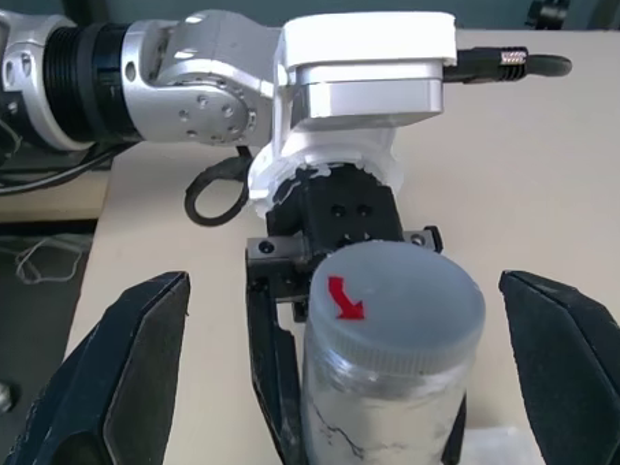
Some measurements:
Prompt: How much is the distance from the surface at (x=492, y=386) to the surface at (x=502, y=181)? Answer in a sentence.
Response: I'd say 219mm.

Prompt: How much is the distance from the surface at (x=65, y=324) to the surface at (x=431, y=193)? Answer in a sentence.
Response: I'd say 945mm.

Prompt: How much is the distance from the surface at (x=570, y=137) to the surface at (x=115, y=458)? Answer in a sentence.
Response: I'd say 572mm.

Prompt: How much more depth does the surface at (x=431, y=193) have than the surface at (x=293, y=417)? Tell me briefly.
Response: About 288mm.

Prompt: Find the difference in distance from the camera, the surface at (x=570, y=137) versus the surface at (x=115, y=458). Tell me briefly.
Response: 476mm.

Prompt: camera to the surface at (x=492, y=386) distance pls
Tell me briefly.
Response: Around 331mm.

Prompt: Tell me the distance from the camera to the surface at (x=502, y=181). Answer in a sentence.
Response: I'd estimate 487mm.

Prompt: For this image, determine the depth of the surface at (x=65, y=324). Tell me briefly.
Response: Estimated at 1133mm.

